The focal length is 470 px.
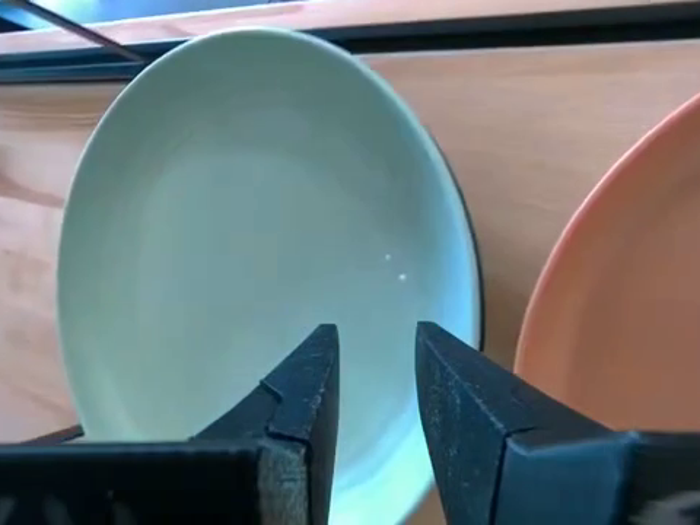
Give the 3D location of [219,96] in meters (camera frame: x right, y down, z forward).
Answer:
(-0.053, -0.068, 0.191)

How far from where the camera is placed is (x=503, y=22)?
0.194m

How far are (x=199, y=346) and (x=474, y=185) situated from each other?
0.477ft

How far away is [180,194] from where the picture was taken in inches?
8.55

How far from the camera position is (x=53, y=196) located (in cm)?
36.7

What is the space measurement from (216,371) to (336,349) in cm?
15.0

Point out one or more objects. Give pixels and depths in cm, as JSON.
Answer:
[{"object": "green plate", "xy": [266, 263], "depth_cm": 21.3}, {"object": "pink plate", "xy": [674, 277], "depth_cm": 13.3}]

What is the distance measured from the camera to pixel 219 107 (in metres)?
0.194

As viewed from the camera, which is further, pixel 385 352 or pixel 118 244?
pixel 118 244

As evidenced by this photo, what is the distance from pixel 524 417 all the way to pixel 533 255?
0.110 metres

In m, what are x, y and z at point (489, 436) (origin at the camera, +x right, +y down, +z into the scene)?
(0.019, 0.024, 0.066)

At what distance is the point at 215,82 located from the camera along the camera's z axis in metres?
0.185

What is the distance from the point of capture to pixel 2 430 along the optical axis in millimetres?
396

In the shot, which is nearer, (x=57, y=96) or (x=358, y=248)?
(x=358, y=248)

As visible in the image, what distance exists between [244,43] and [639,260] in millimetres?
146

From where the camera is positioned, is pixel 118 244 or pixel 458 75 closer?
pixel 458 75

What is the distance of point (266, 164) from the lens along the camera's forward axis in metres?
0.202

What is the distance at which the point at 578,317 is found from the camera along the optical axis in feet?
0.445
